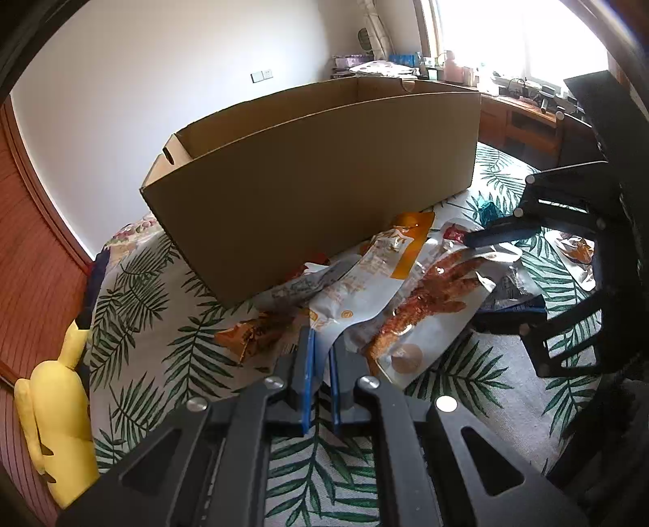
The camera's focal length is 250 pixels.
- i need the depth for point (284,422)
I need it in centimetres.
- Maybe 6.5 centimeters.
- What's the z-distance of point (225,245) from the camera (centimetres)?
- 15.7 centimeters or so.
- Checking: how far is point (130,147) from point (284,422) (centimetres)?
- Roughly 205.7 centimeters in a straight line.
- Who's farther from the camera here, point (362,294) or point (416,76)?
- Looks like point (416,76).
